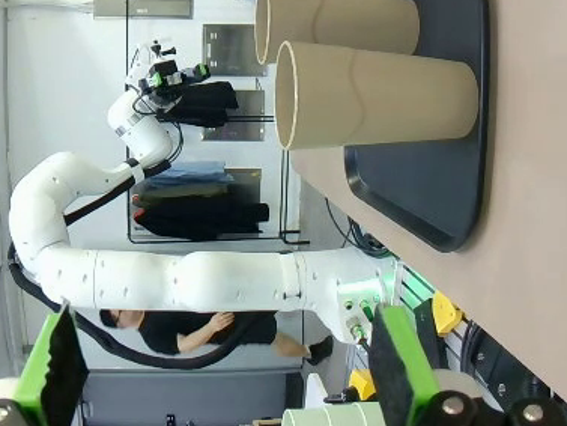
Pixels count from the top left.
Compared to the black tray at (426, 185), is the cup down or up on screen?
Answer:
Up
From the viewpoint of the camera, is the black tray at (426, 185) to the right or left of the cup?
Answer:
Right
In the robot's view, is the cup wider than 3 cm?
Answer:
Yes
